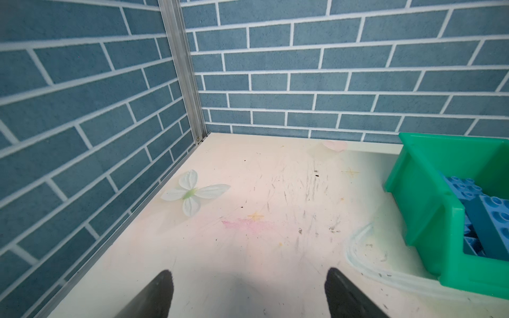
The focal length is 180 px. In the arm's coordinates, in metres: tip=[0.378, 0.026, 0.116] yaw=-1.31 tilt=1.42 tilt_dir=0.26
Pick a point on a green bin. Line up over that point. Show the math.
Green bin: at (441, 151)
Going straight down, the gripper lands: below the picture
Error right in the picture ≈ 0.278 m
Error up in the picture ≈ 0.174 m
Picture right, in the arm's axes = (cos(yaw), sin(yaw)) = (cos(-1.31), sin(-1.31)) = (0.258, -0.966)
Picture up, in the arm's axes = (-sin(yaw), cos(yaw)) = (0.966, 0.258)
Move = error right * picture right + error up * picture up = 0.278 * (0.258, -0.966) + 0.174 * (0.966, 0.258) = (0.240, -0.224) m
Target = tip + move = (0.378, 0.026) + (0.240, -0.224) = (0.618, -0.198) m
Length of the move = sqrt(0.240^2 + (-0.224)^2) = 0.328 m
Lined up before the move (within 0.02 m)? 0.328 >= 0.02, so no
